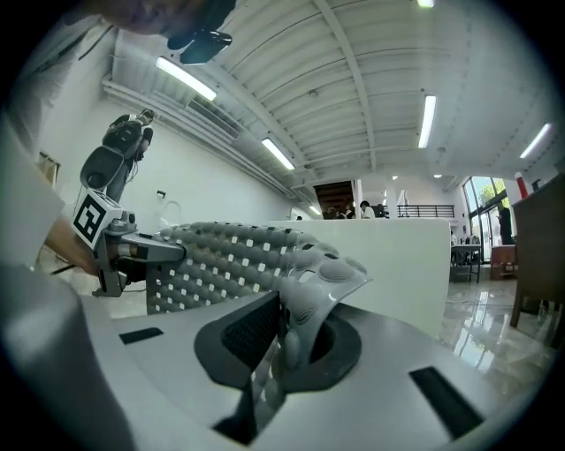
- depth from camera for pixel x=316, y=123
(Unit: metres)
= 2.24
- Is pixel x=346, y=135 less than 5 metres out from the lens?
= yes
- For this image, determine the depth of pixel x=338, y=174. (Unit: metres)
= 3.61
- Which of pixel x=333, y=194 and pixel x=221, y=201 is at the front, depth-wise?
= pixel x=221, y=201
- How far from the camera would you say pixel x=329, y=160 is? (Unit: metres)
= 3.29
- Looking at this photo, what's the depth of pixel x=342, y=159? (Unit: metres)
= 3.16
